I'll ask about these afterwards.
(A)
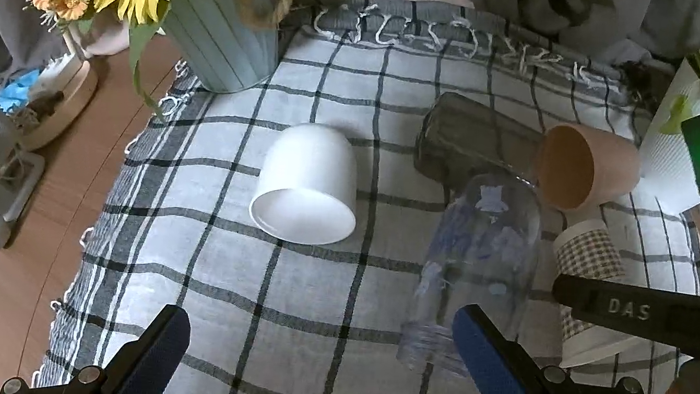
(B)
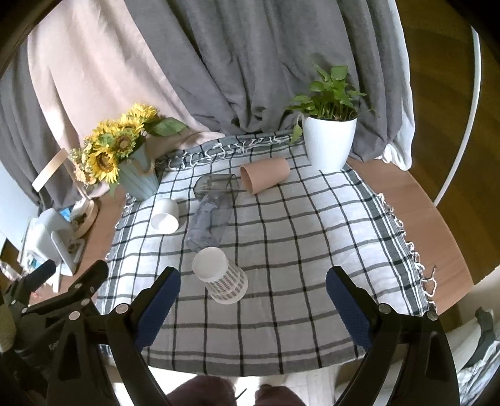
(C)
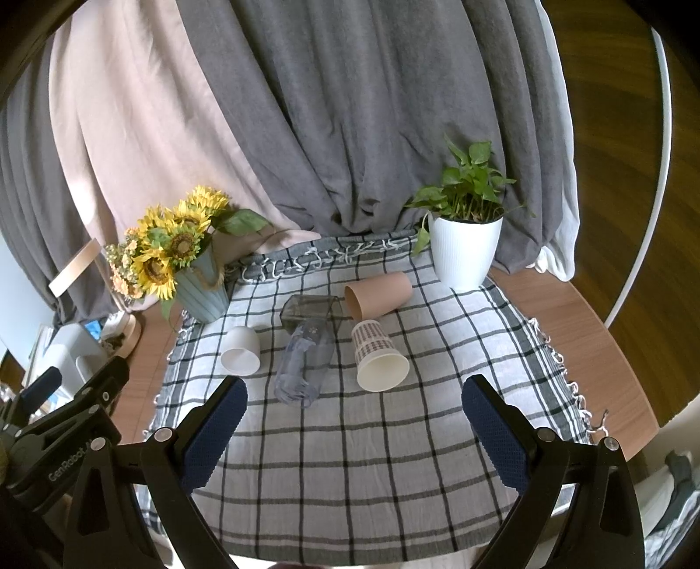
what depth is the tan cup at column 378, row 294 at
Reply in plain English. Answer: 44.4cm from the camera.
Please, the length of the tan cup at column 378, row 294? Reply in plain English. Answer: I'd say 12.1cm.
